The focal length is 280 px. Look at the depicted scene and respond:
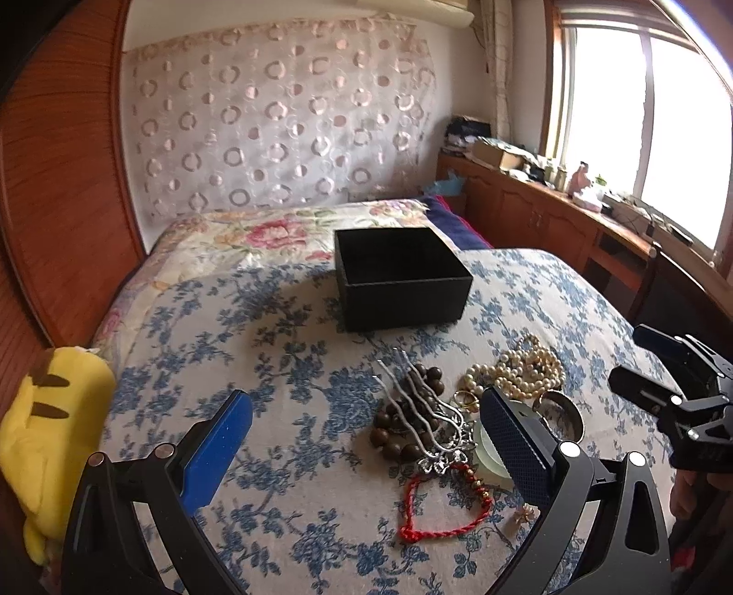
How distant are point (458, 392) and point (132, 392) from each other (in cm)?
31.5

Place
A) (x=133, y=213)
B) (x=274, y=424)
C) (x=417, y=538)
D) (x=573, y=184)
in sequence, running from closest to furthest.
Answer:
1. (x=417, y=538)
2. (x=274, y=424)
3. (x=133, y=213)
4. (x=573, y=184)

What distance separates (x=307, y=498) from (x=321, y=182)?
7.051ft

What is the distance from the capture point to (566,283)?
0.386 metres

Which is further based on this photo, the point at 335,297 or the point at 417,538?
the point at 335,297

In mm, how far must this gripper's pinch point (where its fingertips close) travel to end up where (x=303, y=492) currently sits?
102

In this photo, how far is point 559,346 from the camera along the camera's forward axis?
0.893 ft

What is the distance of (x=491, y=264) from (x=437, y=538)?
0.384 meters

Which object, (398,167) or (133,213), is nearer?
(133,213)

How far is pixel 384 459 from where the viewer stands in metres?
0.183

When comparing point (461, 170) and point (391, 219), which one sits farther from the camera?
point (461, 170)

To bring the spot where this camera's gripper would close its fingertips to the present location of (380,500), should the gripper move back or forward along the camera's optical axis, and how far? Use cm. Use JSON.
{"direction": "forward", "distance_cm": 2.8}

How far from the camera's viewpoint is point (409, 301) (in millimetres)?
269

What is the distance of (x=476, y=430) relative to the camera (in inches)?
7.77

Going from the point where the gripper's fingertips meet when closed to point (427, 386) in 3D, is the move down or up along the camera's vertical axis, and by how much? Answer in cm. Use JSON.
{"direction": "down", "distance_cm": 2.4}

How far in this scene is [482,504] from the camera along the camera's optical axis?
0.492ft

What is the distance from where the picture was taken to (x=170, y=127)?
1305 millimetres

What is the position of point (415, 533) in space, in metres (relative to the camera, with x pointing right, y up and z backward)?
(0.031, -0.140, -0.135)

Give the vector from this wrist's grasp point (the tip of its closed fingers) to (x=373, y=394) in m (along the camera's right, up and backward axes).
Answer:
(0.006, -0.035, -0.097)

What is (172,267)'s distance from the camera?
0.831 metres

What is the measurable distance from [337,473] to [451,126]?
245.7cm

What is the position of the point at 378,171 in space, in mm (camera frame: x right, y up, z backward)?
(95, 1096, -2014)

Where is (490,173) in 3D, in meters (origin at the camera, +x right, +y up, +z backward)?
(0.821, 0.914, -1.573)

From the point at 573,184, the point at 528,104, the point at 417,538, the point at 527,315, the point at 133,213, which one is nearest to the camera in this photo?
the point at 417,538

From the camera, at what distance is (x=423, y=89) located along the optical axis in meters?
1.651

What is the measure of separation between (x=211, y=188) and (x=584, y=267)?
2.414 m

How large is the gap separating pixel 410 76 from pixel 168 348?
7.567ft
